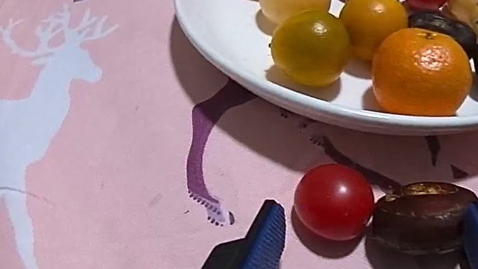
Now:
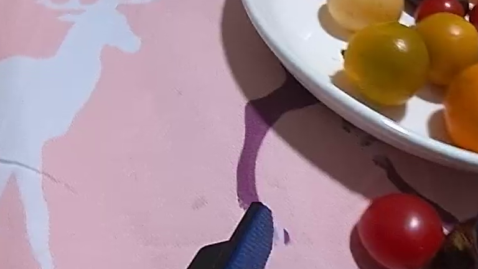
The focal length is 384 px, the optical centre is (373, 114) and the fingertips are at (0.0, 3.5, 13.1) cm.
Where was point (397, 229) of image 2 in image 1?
[326, 197]
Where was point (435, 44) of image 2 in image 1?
[356, 22]
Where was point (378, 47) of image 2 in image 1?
[294, 34]
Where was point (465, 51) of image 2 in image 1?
[386, 23]
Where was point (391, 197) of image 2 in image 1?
[320, 169]
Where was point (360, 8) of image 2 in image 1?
[285, 4]
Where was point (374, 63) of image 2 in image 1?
[294, 49]
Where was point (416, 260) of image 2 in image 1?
[347, 225]
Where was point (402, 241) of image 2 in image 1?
[331, 208]
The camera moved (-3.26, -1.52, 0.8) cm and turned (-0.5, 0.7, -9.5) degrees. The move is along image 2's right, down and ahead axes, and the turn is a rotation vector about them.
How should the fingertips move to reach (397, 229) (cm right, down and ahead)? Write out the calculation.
Match in image 1: (326, 197)
Lens distortion: small
Corrected for the turn = (326, 197) rotated by (0.5, -0.7, 9.5) degrees = (309, 184)
Parallax in x = 309 - 397 = -88 px
Pixels from centre = 309 - 373 = -64 px
Depth = (focal length × move right - pixels from centre × move ahead) / parallax = (384 × (-3.26) - (-64) × 0.8) / (-88) = (-1251.84 - (-51.2)) / (-88) = -1200.64 / (-88) = 13.6 cm
Right of the camera = (x - centre x) × depth / focal length = (397 - 373) × 13.6 / 384 = 0.8 cm
Down from the camera = (y - centre y) × depth / focal length = (229 - 114) × 13.6 / 384 = 4.1 cm
From the fingertips = (right, down, depth) - fingertips = (0.8, 4.1, 13.6) - (0.0, 3.5, 13.1) = (0.8, 0.6, 0.5) cm
Between the fingers? yes
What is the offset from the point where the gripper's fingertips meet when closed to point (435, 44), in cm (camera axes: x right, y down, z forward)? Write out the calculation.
Match in image 1: (356, 22)
Lens distortion: small
Corrected for the turn = (356, 22) rotated by (0.5, -0.7, 9.5) degrees = (367, 16)
Parallax in x = 367 - 435 = -68 px
Pixels from centre = 367 - 373 = -6 px
Depth = (focal length × move right - pixels from centre × move ahead) / parallax = (384 × (-3.26) - (-6) × 0.8) / (-68) = (-1251.84 - (-4.8)) / (-68) = -1247.04 / (-68) = 18.3 cm
Right of the camera = (x - centre x) × depth / focal length = (435 - 373) × 18.3 / 384 = 3.0 cm
Down from the camera = (y - centre y) × depth / focal length = (44 - 114) × 18.3 / 384 = -3.3 cm
From the fingertips = (right, down, depth) - fingertips = (3.0, -3.3, 18.3) - (0.0, 3.5, 13.1) = (3.0, -6.8, 5.2) cm
Between the fingers? no
